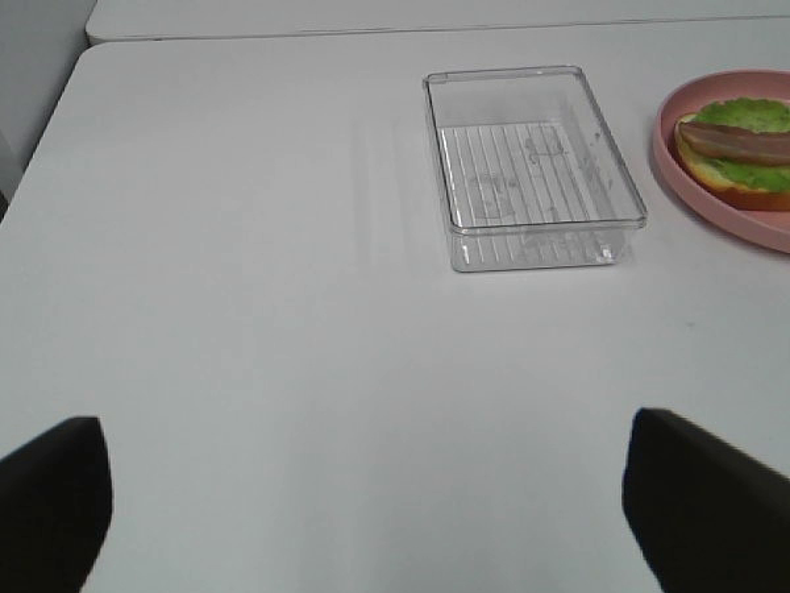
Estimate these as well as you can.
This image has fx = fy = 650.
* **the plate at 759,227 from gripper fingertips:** 17.4 inches
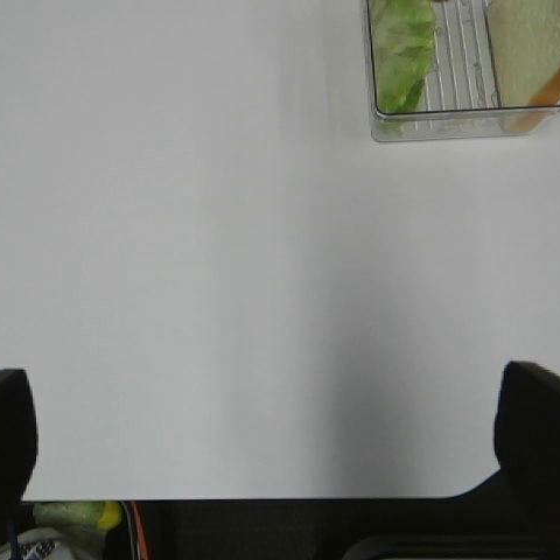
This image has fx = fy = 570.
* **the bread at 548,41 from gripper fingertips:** 14.0 inches
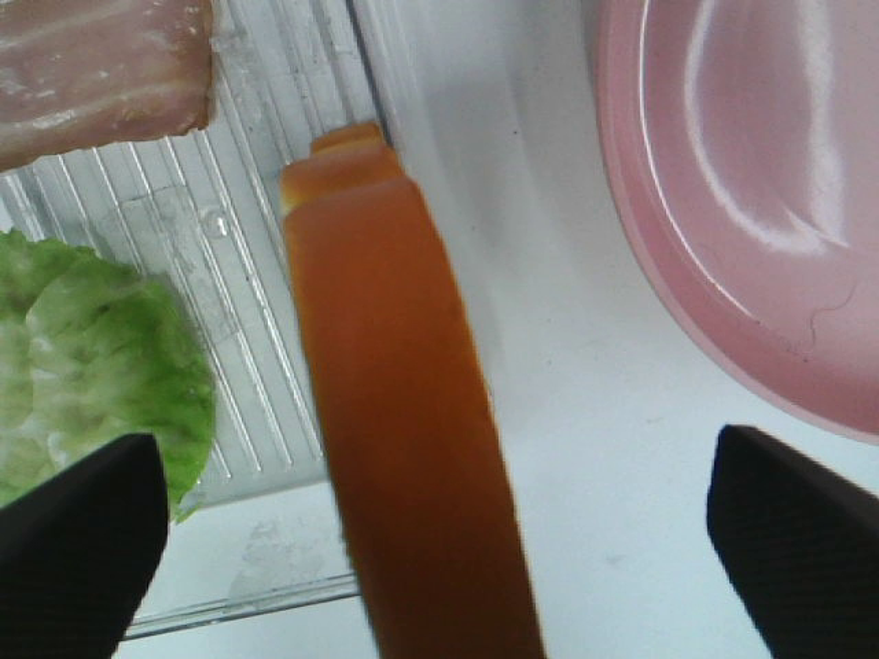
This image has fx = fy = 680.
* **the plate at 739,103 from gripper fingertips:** 5.2 inches
